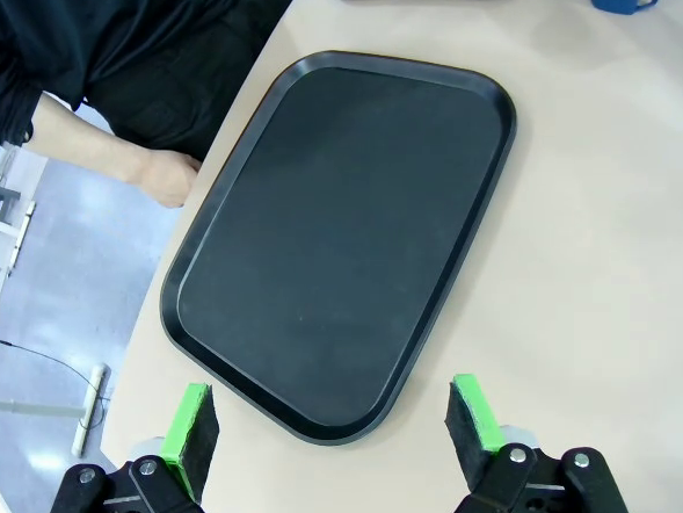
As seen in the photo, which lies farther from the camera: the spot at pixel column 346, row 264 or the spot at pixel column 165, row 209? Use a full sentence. Between the spot at pixel column 346, row 264 and the spot at pixel column 165, row 209, the object deeper in the scene is the spot at pixel column 165, row 209.
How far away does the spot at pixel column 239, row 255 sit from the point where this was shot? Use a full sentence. The distance from the camera to the spot at pixel column 239, row 255 comes out to 39 cm.
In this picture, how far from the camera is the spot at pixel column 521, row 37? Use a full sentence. The distance from the camera to the spot at pixel column 521, row 37 is 35 cm.
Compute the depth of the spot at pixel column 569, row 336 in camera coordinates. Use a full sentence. Along the camera's viewing axis, the spot at pixel column 569, row 336 is 27 cm out.
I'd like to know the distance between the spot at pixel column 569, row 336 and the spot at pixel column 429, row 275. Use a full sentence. The spot at pixel column 569, row 336 and the spot at pixel column 429, row 275 sit about 12 cm from each other.
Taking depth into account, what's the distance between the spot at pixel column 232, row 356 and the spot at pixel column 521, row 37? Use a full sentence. A string stretched from the spot at pixel column 232, row 356 to the spot at pixel column 521, row 37 would measure 42 cm.
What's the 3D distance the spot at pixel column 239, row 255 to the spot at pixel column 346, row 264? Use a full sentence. The Euclidean distance from the spot at pixel column 239, row 255 to the spot at pixel column 346, row 264 measures 11 cm.
